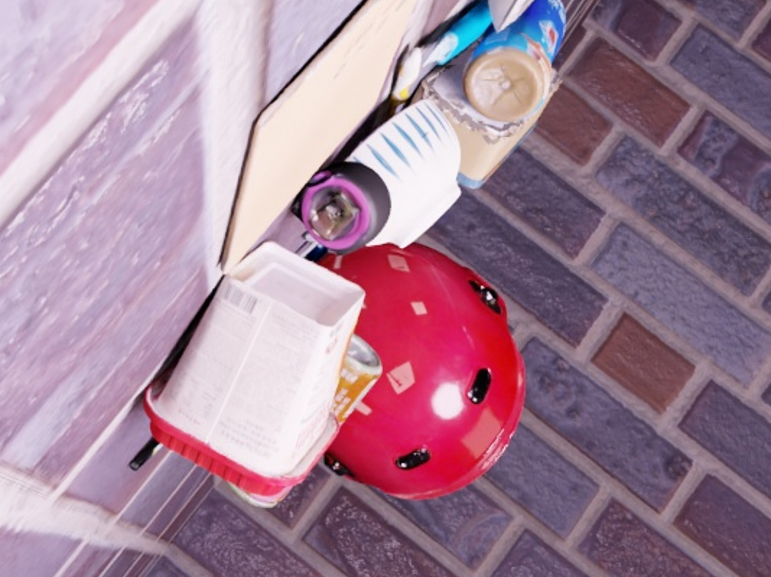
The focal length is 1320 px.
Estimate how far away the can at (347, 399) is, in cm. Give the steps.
Endpoints: (377, 353), (239, 501)
Real size ≈ 15.8 cm
Apparent size = √((377 − 239)² + (501 − 353)²) = 202 px
Distance = focal length × real size / apparent size = 1320 × 15.8 / 202 = 103.2 cm
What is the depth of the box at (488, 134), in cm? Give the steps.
Endpoints: (554, 80), (462, 187)
Real size ≈ 11.7 cm
Apparent size = √((554 − 462)² + (187 − 80)²) = 141 px
Distance = focal length × real size / apparent size = 1320 × 11.7 / 141 = 109.5 cm
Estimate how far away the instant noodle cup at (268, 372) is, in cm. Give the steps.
Endpoints: (335, 274), (205, 468)
Real size ≈ 15.0 cm
Apparent size = √((335 − 205)² + (468 − 274)²) = 234 px
Distance = focal length × real size / apparent size = 1320 × 15.0 / 234 = 84.6 cm
